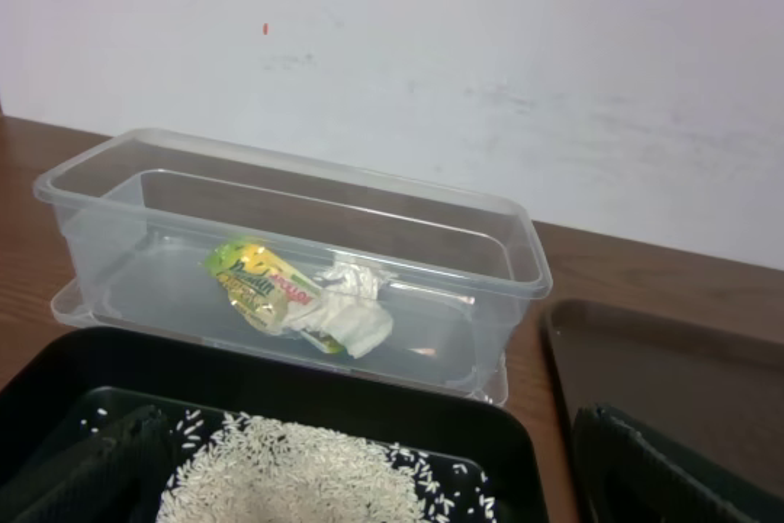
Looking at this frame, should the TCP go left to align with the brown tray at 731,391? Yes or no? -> no
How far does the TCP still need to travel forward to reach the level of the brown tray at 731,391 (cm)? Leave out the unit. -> 22.6
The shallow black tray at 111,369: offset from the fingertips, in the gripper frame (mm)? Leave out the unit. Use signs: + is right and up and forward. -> -156, -110, 154
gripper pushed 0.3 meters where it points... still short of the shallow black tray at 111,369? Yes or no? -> no
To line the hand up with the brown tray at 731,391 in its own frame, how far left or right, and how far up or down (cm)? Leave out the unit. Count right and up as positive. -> 29.4, -19.1
